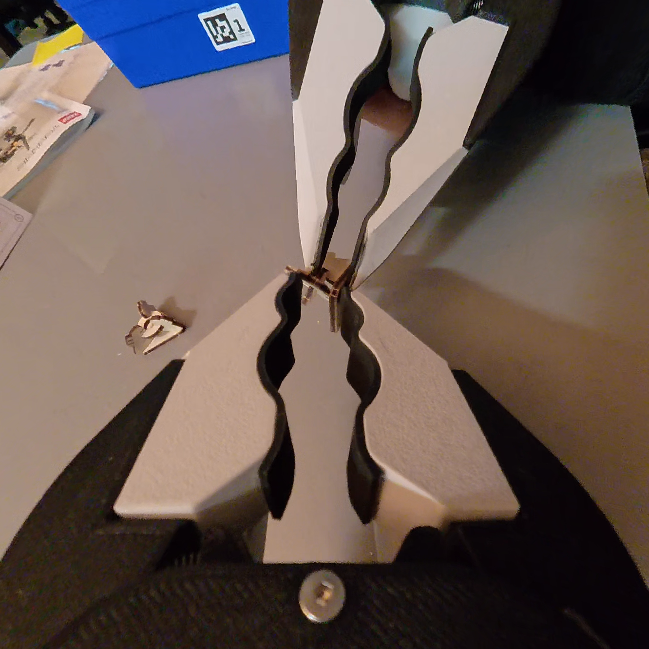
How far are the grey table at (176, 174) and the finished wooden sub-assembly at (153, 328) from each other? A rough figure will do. 15 cm
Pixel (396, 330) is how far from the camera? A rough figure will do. 11 cm
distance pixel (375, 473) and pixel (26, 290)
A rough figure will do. 33 cm
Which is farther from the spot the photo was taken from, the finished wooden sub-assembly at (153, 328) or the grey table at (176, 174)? the grey table
